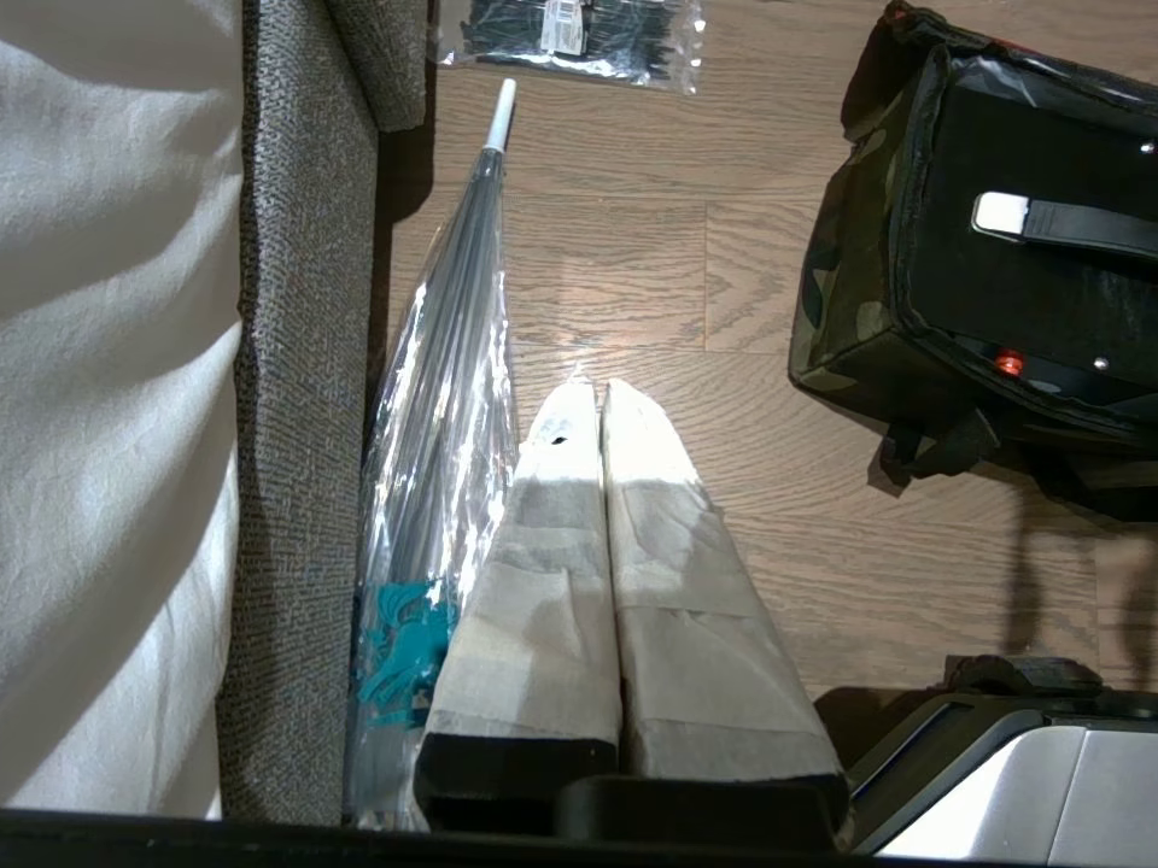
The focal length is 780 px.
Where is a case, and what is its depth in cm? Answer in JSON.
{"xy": [1076, 314], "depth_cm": 49.0}
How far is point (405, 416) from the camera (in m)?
0.589
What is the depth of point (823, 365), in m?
0.579
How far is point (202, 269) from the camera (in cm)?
27.7
